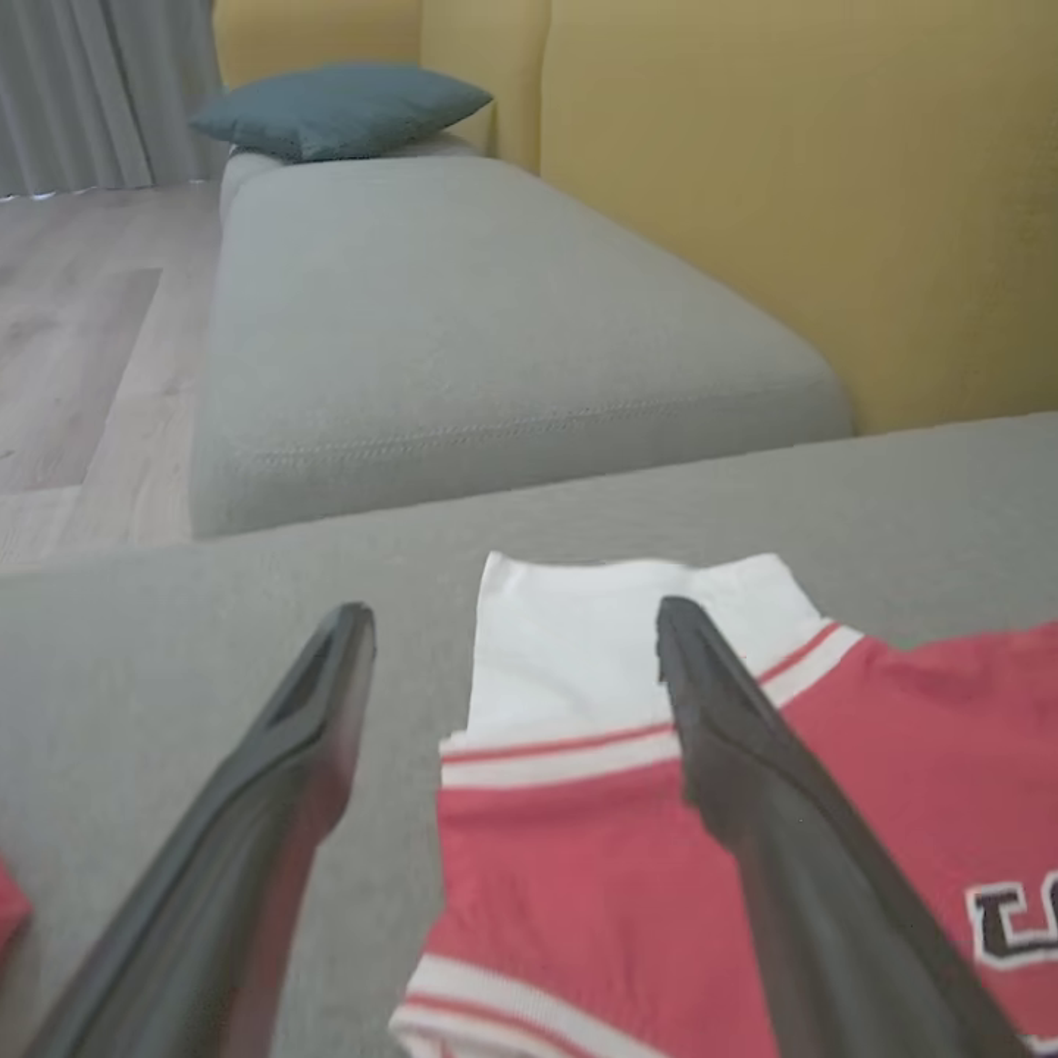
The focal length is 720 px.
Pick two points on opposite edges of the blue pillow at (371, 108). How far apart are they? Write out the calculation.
Real size: about 64.0 cm
Edges: (193, 122), (490, 100)
Size in the image = sqrt((490 - 193)^2 + (122 - 100)^2) = 298 px
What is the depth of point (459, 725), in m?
0.254
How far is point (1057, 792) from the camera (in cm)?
22.4
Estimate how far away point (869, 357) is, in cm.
65.3
